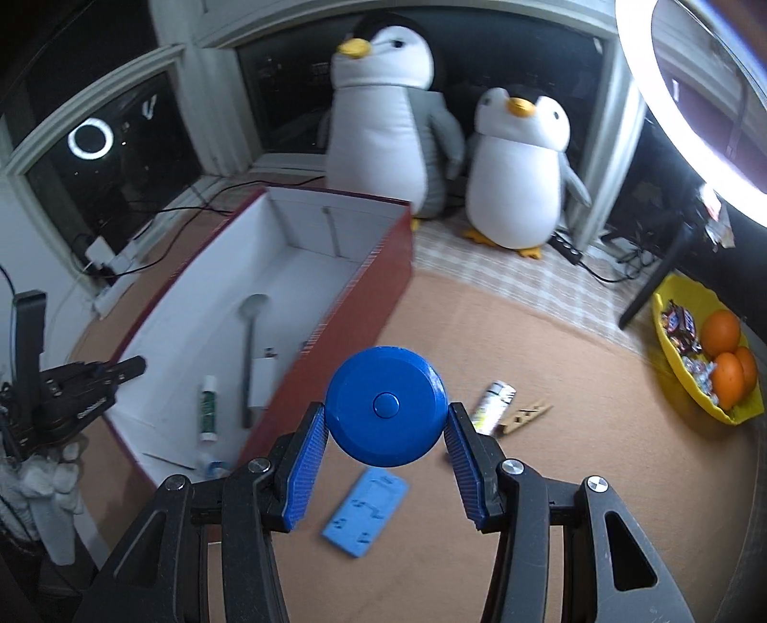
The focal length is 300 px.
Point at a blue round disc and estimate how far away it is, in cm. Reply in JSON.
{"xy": [384, 401], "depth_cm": 11.1}
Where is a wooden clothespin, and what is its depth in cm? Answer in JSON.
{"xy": [517, 418], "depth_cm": 23.3}
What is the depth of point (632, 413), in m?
0.224
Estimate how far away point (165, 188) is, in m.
0.465
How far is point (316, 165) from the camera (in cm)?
50.0
